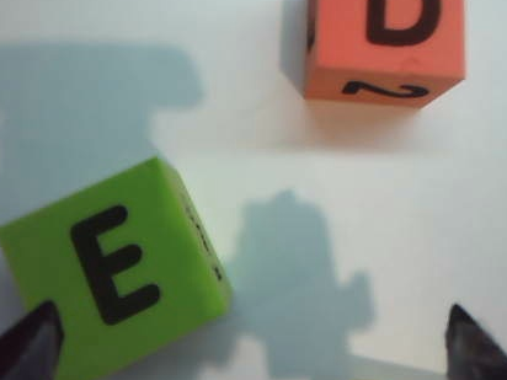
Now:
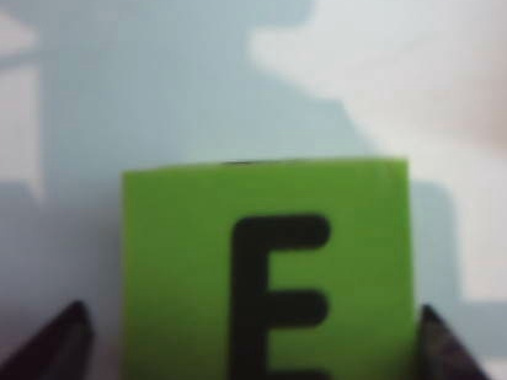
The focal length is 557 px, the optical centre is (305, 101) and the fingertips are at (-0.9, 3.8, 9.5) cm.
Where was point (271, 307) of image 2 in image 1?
[107, 264]
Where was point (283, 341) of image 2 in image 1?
[122, 278]
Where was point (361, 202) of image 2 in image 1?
[140, 191]
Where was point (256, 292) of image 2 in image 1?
[96, 259]
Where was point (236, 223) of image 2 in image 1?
[70, 229]
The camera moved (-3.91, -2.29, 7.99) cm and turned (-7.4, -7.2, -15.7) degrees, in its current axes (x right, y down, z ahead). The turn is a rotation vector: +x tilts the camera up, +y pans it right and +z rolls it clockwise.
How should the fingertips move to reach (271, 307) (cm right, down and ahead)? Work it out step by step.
In image 1: (107, 264)
Lens distortion: small
With the camera's turn undone = (107, 264) rotated by (7.4, 7.2, 15.7) degrees = (161, 138)
Parallax in y = 138 - 307 = -169 px
Pixels from centre = 138 - 101 = 37 px
Depth = (focal length · move down - pixels from centre · move ahead) / parallax = (557 · (-2.29) - 37 · 7.99) / (-169) = (-1275.53 - 295.63) / (-169) = -1571.16 / (-169) = 9.3 cm
Right of the camera = (x - centre x) · depth / focal length = (271 - 305) · 9.3 / 557 = -0.6 cm
Down from the camera = (y - centre y) · depth / focal length = (307 - 101) · 9.3 / 557 = 3.4 cm
From the fingertips = (right, down, depth) - fingertips = (-0.6, 3.4, 9.3) - (-0.9, 3.8, 9.5) = (0.3, -0.4, -0.2) cm
Between the fingers? yes
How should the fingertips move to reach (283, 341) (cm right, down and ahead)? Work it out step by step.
In image 1: (122, 278)
Lens distortion: small
With the camera's turn undone = (122, 278) rotated by (7.4, 7.2, 15.7) degrees = (171, 155)
Parallax in y = 155 - 341 = -186 px
Pixels from centre = 155 - 101 = 54 px
Depth = (focal length · move down - pixels from centre · move ahead) / parallax = (557 · (-2.29) - 54 · 7.99) / (-186) = (-1275.53 - 431.46) / (-186) = -1706.99 / (-186) = 9.2 cm
Right of the camera = (x - centre x) · depth / focal length = (283 - 305) · 9.2 / 557 = -0.4 cm
Down from the camera = (y - centre y) · depth / focal length = (341 - 101) · 9.2 / 557 = 4.0 cm
From the fingertips = (right, down, depth) - fingertips = (-0.4, 4.0, 9.2) - (-0.9, 3.8, 9.5) = (0.5, 0.2, -0.3) cm
Between the fingers? yes
